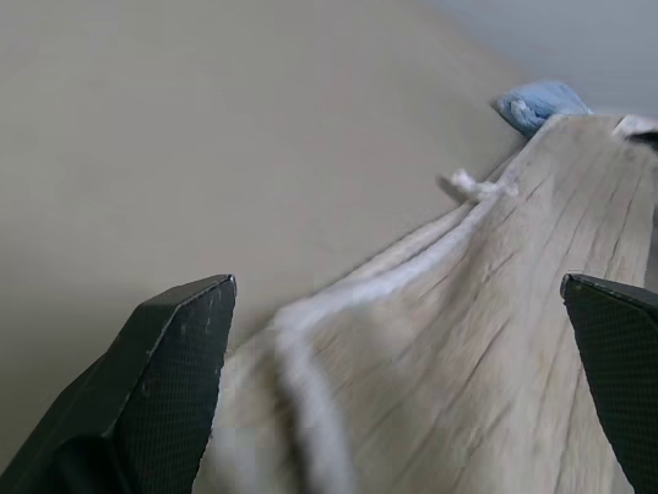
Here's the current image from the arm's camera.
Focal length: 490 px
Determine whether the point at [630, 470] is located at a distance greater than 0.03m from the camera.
Yes
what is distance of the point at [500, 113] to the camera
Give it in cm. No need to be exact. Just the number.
46
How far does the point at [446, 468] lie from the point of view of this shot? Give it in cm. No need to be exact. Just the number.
12
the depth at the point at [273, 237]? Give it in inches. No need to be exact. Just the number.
7
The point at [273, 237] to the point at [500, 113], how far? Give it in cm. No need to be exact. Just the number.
37
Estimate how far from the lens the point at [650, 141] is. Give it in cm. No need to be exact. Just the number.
41
